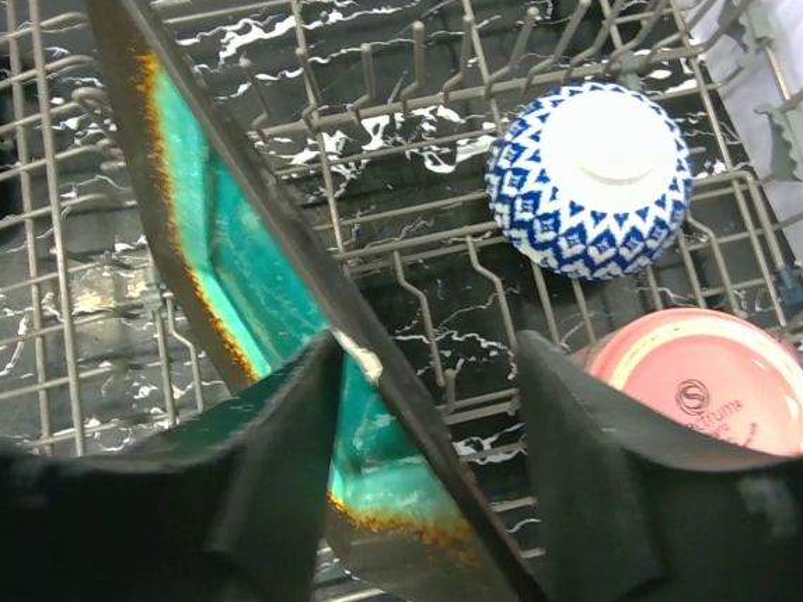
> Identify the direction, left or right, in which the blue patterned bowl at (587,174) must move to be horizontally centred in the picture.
left
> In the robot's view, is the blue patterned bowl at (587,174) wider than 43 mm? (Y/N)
Y
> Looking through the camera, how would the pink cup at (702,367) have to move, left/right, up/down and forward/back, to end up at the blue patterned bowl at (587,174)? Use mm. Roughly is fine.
left by 17, up by 81, forward by 81
